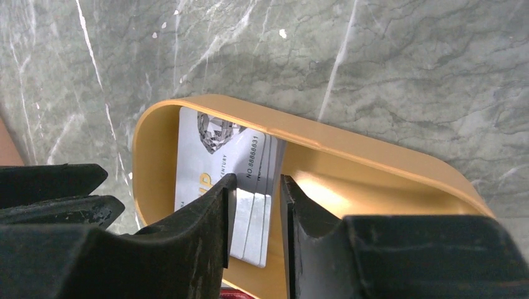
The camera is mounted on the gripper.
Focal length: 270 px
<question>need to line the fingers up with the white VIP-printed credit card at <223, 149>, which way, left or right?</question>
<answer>left</answer>
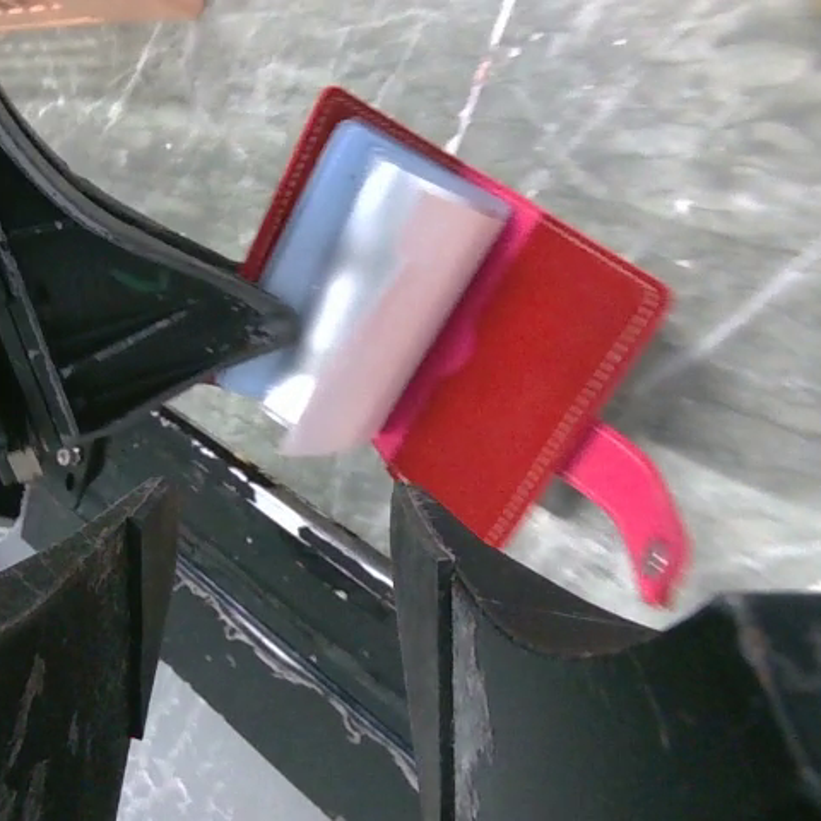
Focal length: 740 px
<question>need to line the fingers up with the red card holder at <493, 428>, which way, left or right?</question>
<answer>right</answer>
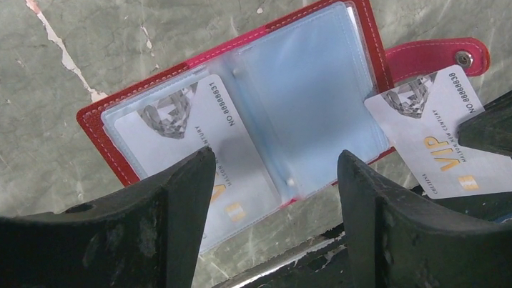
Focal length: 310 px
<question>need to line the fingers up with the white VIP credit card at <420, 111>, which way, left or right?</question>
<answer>right</answer>
